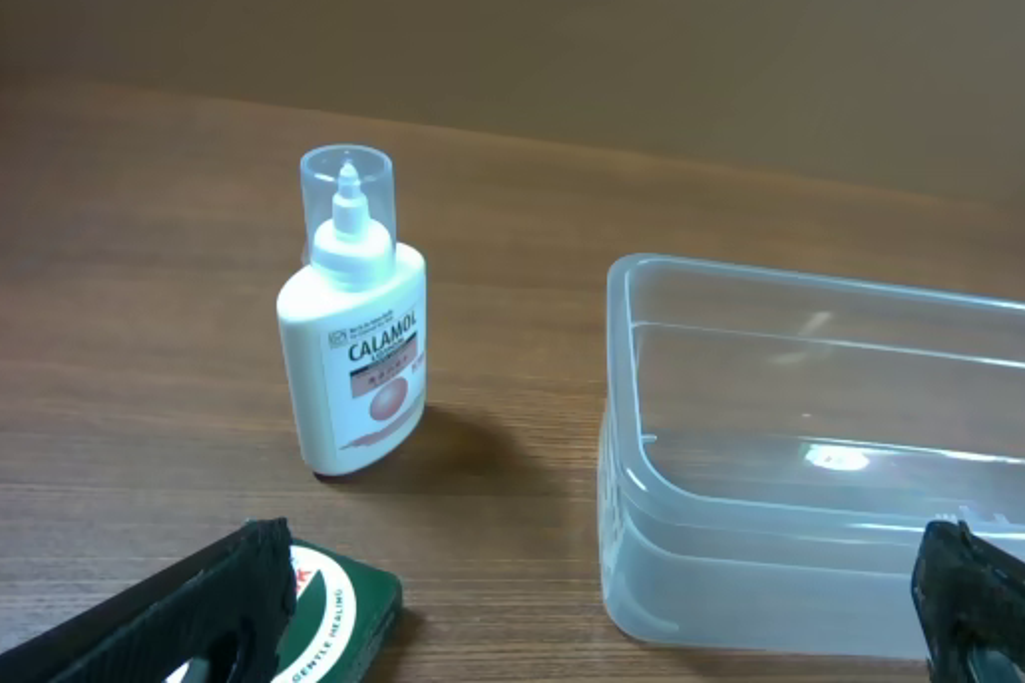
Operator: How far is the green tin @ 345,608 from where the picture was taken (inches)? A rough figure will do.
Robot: About 8 in from the camera.
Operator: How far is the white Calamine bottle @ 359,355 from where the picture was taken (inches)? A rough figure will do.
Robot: About 10 in from the camera.
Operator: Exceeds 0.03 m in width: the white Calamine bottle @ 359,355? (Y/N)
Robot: Y
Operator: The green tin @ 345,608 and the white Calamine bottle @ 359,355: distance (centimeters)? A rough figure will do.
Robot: About 9 cm, straight-line.
